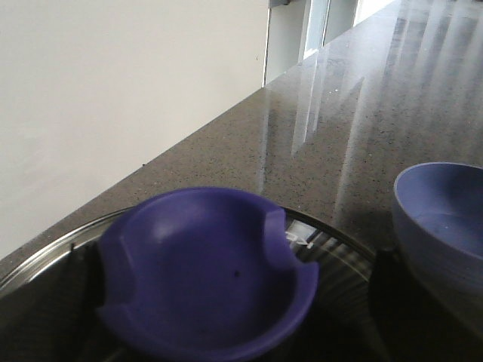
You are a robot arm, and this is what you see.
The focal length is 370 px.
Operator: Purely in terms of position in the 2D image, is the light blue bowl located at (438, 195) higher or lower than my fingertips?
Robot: Higher.
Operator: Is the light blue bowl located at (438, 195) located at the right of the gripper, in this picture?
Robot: Yes.
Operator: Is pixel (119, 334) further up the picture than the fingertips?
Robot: No.
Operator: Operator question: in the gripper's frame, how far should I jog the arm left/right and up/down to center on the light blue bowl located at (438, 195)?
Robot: 21.5 cm to the right, 9.9 cm down.
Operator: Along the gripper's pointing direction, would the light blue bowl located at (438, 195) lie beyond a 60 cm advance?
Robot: No.
